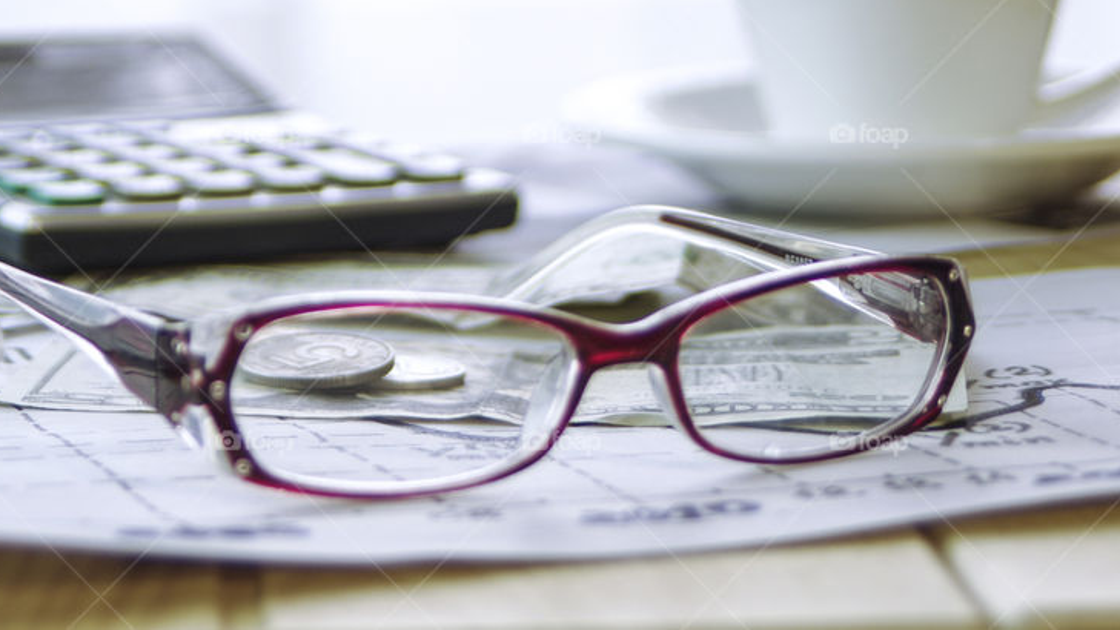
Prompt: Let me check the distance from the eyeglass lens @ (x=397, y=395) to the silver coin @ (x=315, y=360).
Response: 1.6 cm

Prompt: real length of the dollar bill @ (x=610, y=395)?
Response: 15.5 cm

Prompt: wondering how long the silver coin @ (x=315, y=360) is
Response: 2.5 cm

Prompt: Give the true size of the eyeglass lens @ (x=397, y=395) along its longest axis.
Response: 5.4 cm

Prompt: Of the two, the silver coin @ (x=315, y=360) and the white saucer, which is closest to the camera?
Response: the silver coin

